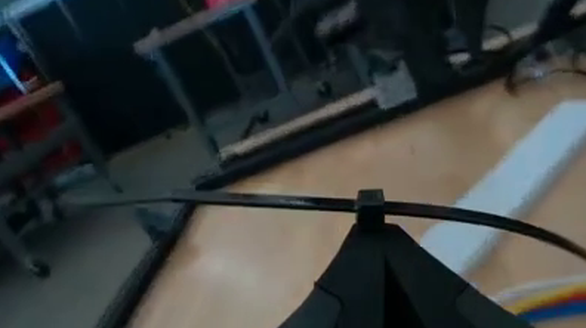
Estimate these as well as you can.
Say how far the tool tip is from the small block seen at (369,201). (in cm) 1.1
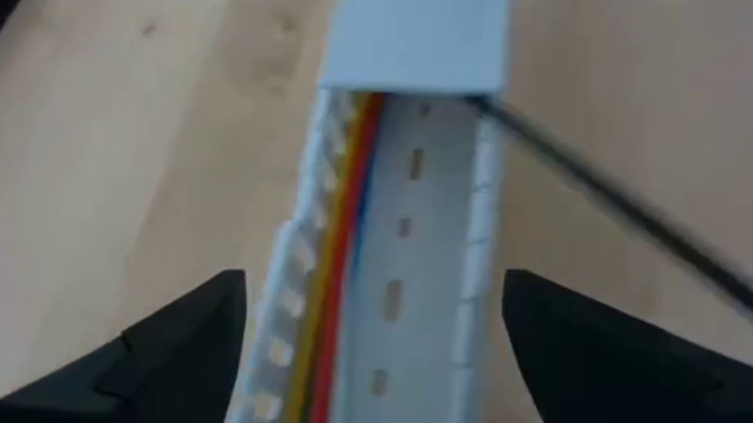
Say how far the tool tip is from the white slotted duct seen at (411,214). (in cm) 5.3
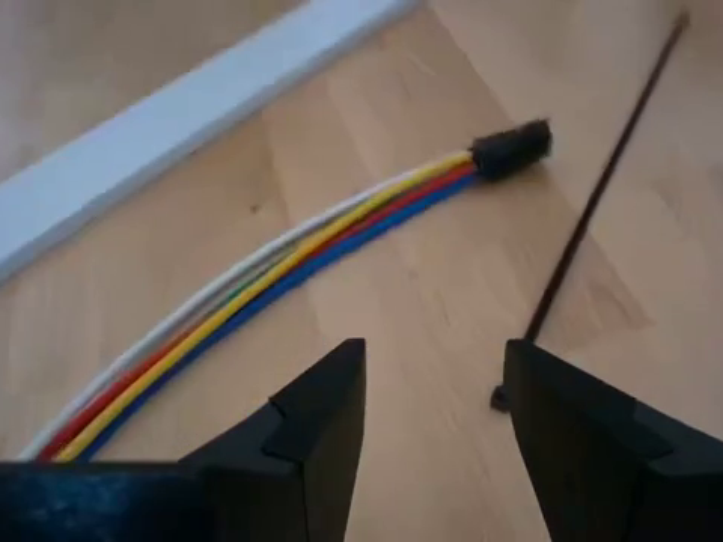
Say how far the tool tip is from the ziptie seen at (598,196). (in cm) 15.9
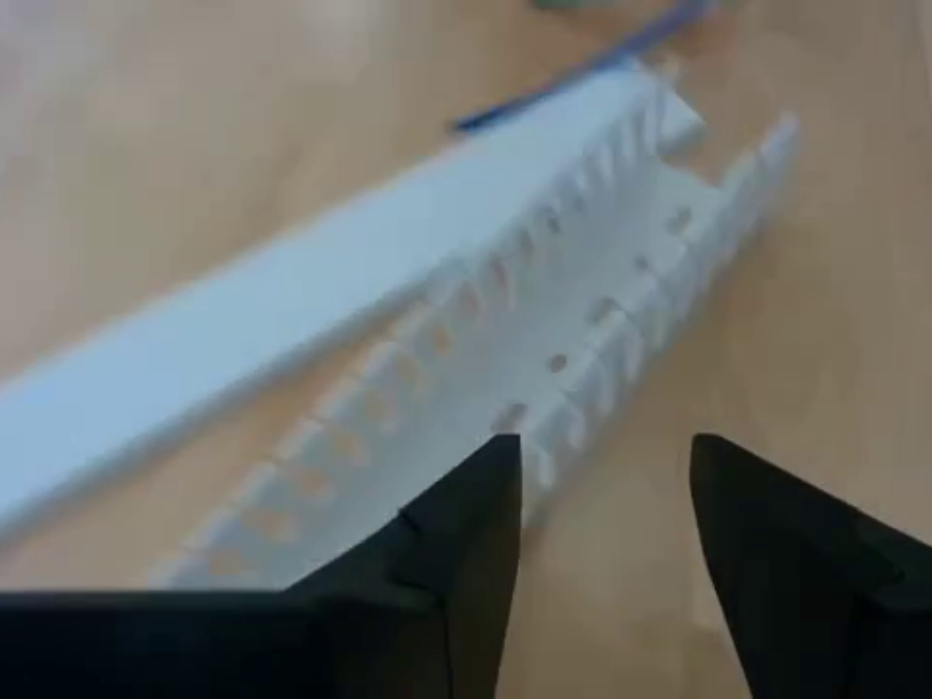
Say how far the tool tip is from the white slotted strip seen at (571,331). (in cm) 11.1
